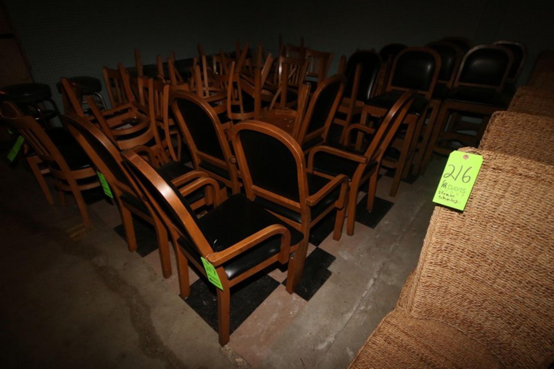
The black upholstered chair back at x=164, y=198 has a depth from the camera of 3 feet.
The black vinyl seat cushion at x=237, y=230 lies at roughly 4 feet from the camera.
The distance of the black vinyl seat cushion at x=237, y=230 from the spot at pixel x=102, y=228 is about 4 feet.
